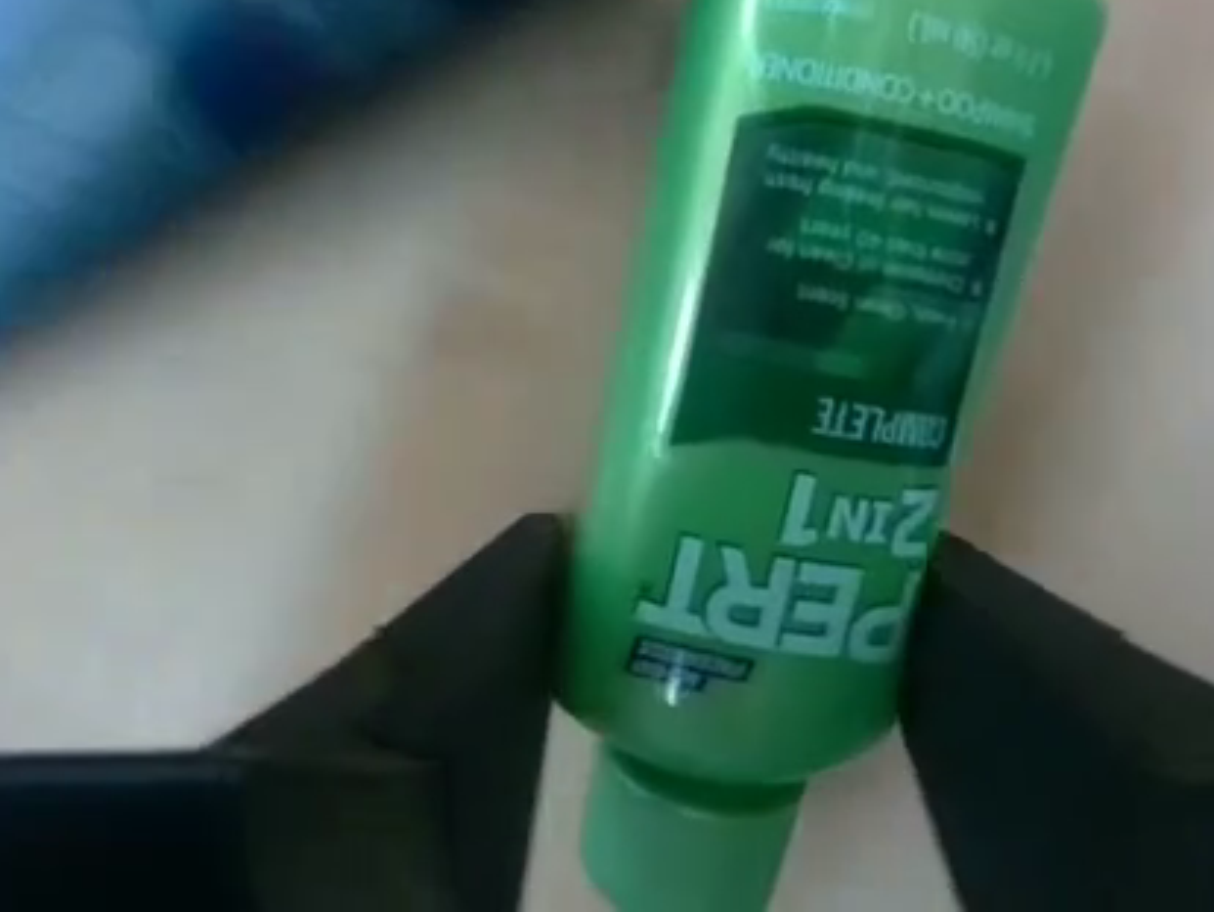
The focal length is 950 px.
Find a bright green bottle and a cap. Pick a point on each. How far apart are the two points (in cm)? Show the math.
Bright green bottle: pixel (825, 359), depth: about 7.7 cm
Cap: pixel (687, 840), depth: about 9.0 cm
Difference across the image: about 4.7 cm
Depth difference = 9.0 - 7.7 = 1.3 cm
Total distance = sqrt(difference across the image^2 + depth difference^2) = sqrt(4.7^2 + 1.3^2) = 4.9 cm
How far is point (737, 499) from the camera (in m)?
0.081
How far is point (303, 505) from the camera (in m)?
0.101
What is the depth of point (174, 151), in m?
0.078
